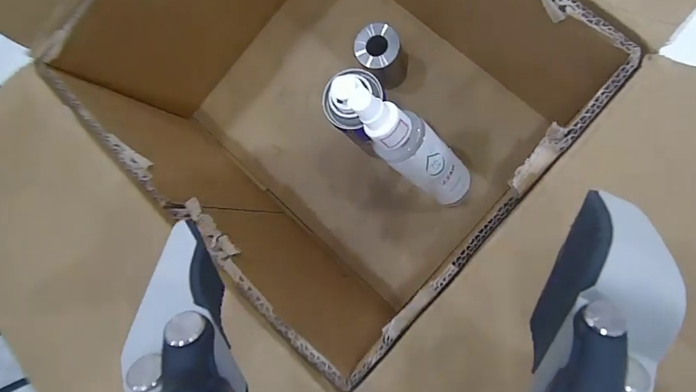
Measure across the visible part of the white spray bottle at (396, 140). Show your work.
Real size: about 3.6 cm
Opposite edges: (382, 158), (416, 116)
Apparent size = sqrt((416 - 382)^2 + (158 - 116)^2) = 54 px
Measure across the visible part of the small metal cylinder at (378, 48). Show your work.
Real size: about 5.5 cm
Opposite edges: (361, 31), (406, 75)
Apparent size = sqrt((406 - 361)^2 + (75 - 31)^2) = 63 px
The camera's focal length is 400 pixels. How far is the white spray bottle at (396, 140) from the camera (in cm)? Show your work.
Depth = focal length * real size / apparent size = 400 * 3.6 / 54 = 26.7 cm
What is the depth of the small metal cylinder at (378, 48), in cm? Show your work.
Depth = focal length * real size / apparent size = 400 * 5.5 / 63 = 34.9 cm
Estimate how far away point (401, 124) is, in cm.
25.2
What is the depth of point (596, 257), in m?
0.09
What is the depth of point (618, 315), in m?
0.08
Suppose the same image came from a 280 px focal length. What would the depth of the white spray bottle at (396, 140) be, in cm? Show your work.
Depth = focal length * real size / apparent size = 280 * 3.6 / 54 = 18.7 cm
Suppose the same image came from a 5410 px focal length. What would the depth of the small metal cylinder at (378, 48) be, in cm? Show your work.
Depth = focal length * real size / apparent size = 5410 * 5.5 / 63 = 472.3 cm
